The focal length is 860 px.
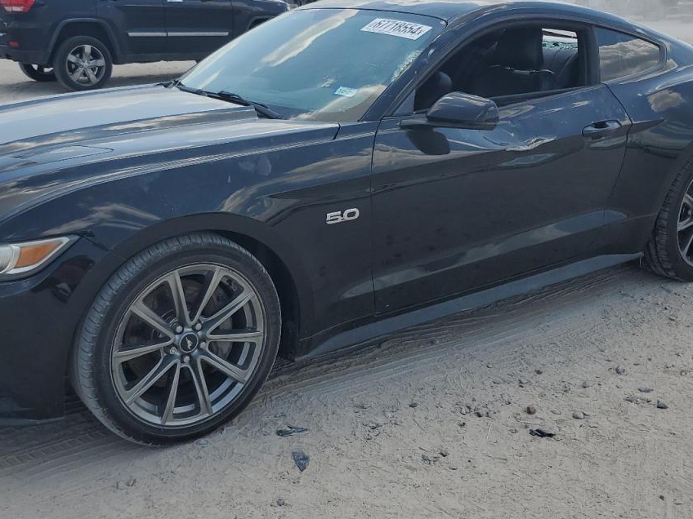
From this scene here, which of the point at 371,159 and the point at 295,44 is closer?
the point at 371,159

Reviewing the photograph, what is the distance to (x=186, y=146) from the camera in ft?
10.2

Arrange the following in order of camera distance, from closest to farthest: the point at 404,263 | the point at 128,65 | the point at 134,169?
the point at 134,169
the point at 404,263
the point at 128,65

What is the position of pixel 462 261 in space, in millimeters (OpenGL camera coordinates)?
(498, -8, -3755)

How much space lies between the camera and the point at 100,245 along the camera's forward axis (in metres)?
2.74

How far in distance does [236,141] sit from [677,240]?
2629 millimetres

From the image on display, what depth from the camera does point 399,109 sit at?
3509 millimetres

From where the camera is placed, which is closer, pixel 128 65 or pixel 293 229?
pixel 293 229

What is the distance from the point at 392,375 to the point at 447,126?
1078mm

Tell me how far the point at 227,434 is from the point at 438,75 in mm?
1727

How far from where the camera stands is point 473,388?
3625mm

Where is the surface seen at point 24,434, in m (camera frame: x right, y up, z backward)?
(-1.20, -0.66, -3.19)

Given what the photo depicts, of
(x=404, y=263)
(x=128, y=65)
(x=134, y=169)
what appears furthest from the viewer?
(x=128, y=65)

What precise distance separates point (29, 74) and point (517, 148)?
1041cm

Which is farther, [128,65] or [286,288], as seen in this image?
[128,65]

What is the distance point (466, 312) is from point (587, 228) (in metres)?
0.71

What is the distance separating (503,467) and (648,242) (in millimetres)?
2035

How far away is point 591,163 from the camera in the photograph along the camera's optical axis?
13.5 feet

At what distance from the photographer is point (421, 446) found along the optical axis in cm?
319

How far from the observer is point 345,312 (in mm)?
3441

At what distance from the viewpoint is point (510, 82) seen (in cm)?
411

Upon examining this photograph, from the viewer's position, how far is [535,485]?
2.98 m

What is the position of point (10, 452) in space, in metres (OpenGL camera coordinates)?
(-1.21, -0.70, -3.07)
